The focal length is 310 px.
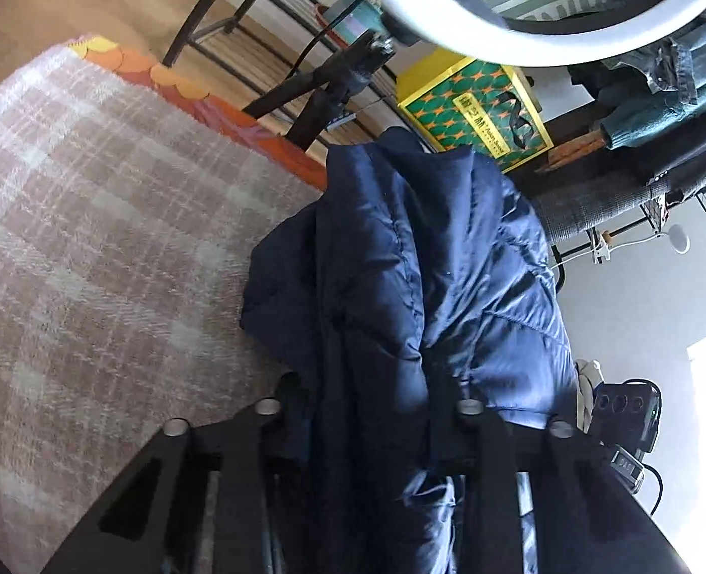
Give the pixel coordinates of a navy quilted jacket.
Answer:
(441,254)

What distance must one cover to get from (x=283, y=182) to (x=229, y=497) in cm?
15.5

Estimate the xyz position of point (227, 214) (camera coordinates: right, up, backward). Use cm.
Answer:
(-5.9, 3.3, -13.3)

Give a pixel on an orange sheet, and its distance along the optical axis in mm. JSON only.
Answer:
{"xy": [204, 97], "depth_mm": 145}

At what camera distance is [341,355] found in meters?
0.100

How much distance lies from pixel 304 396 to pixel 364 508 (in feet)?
0.137

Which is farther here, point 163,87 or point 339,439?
point 163,87

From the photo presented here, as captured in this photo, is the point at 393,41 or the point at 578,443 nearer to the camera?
the point at 578,443

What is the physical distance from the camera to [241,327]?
0.116m

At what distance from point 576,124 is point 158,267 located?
3.214ft

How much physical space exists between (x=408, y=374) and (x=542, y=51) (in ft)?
0.716

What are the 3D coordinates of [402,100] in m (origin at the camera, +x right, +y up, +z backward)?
(0.104, 0.402, -0.581)

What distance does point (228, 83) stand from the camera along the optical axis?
0.548 metres

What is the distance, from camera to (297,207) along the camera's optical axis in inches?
6.60

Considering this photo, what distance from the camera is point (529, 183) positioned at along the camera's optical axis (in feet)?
2.392

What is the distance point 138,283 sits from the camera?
0.312 feet

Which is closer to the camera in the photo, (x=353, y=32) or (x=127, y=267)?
(x=127, y=267)

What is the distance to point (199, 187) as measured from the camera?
0.415ft

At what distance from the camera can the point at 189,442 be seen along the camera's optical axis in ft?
0.218
